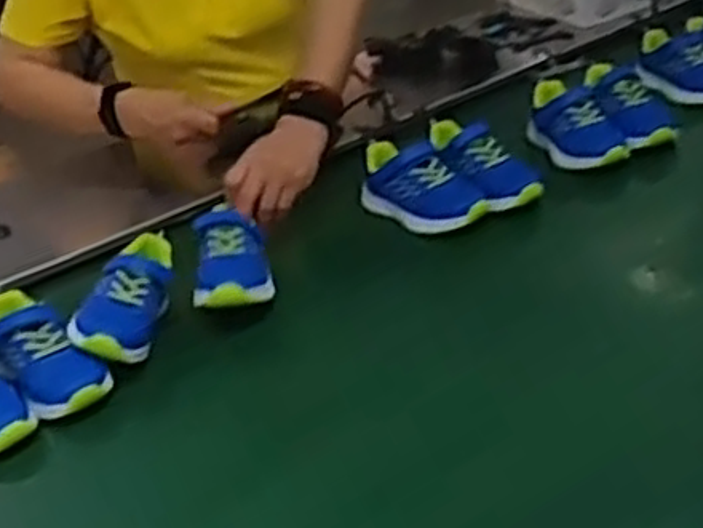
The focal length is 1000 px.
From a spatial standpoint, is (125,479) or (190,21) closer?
(125,479)

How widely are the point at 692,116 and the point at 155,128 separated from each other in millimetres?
676

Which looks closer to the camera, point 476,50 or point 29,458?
point 29,458

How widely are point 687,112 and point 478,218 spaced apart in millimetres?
396

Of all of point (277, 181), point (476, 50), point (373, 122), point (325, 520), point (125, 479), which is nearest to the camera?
point (325, 520)

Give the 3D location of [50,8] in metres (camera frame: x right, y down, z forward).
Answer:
(-0.383, -0.324, 1.265)

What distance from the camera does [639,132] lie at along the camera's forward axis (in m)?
1.16

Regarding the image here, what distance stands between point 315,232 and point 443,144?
0.576ft

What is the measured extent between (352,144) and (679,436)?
0.51 m

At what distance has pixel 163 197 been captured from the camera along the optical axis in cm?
127.4

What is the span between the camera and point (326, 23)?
1113 mm

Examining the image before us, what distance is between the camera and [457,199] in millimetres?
1052

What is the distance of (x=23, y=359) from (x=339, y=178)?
1.363 ft

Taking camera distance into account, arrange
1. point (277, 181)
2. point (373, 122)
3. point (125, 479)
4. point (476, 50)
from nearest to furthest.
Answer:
1. point (125, 479)
2. point (277, 181)
3. point (373, 122)
4. point (476, 50)

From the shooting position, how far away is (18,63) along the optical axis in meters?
1.23

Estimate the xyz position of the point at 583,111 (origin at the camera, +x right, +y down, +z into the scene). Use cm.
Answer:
(27.5, -18.0, 117.2)

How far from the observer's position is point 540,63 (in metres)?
1.30

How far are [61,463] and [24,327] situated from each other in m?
0.14

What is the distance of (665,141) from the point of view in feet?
3.80

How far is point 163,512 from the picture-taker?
30.63 inches

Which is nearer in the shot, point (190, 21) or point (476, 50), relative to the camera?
point (190, 21)

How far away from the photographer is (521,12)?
63.30 inches

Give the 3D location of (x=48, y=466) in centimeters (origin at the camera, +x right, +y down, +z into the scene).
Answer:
(-24.9, 16.6, 82.9)
